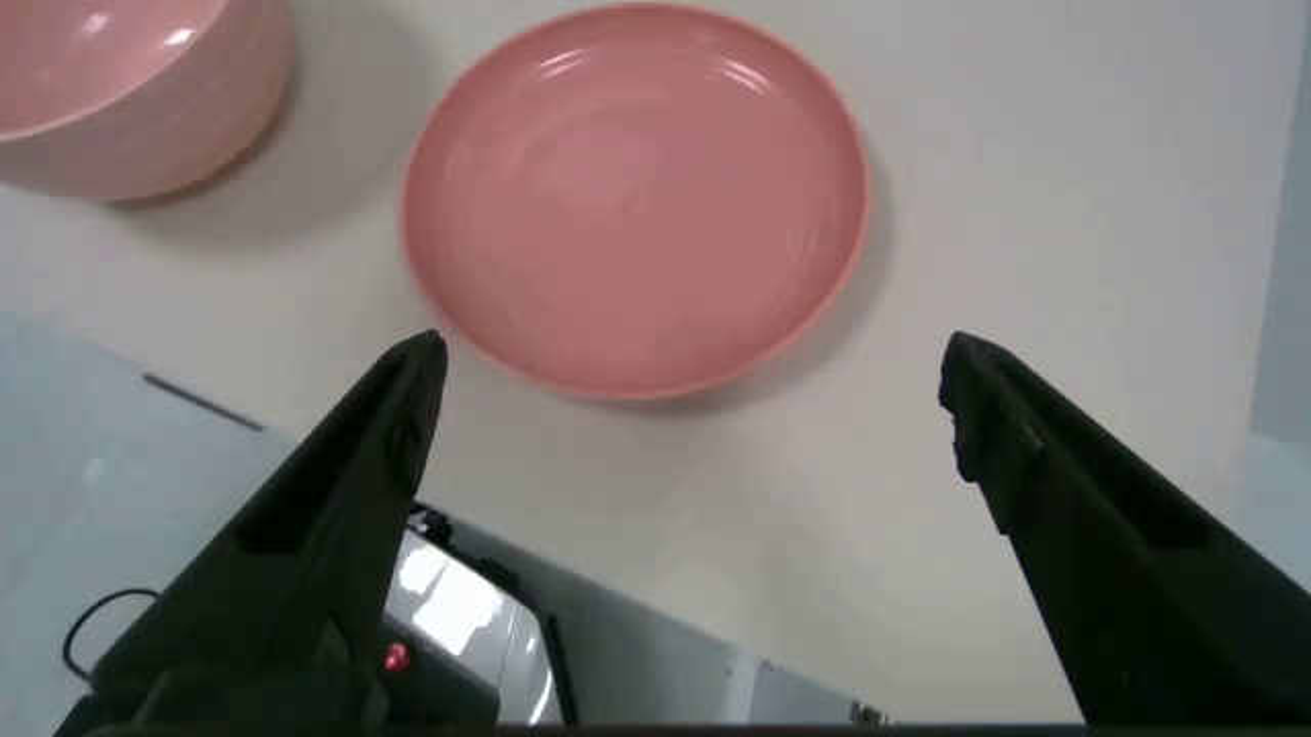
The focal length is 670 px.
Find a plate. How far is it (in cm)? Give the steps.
Pixel: (638, 195)
Edges: (402, 201), (867, 201)
Apparent span = 867 - 402 = 465 px
Real span ~ 16.7 cm
Distance = focal length * real span / apparent span = 670 * 16.7 / 465 = 24.1 cm
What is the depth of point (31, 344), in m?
0.260
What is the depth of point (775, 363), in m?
0.228
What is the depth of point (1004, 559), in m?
0.199
